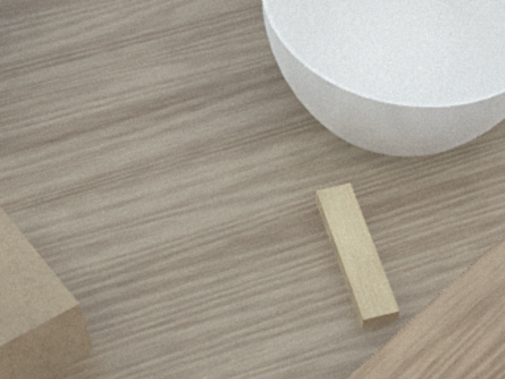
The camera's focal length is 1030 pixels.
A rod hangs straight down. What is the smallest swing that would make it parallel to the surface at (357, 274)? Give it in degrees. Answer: Roughly 90°.
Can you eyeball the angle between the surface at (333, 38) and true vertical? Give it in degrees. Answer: Roughly 90°.
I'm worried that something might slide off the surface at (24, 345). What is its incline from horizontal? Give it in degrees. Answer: Roughly 90°.
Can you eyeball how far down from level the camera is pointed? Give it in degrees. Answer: Roughly 55°.
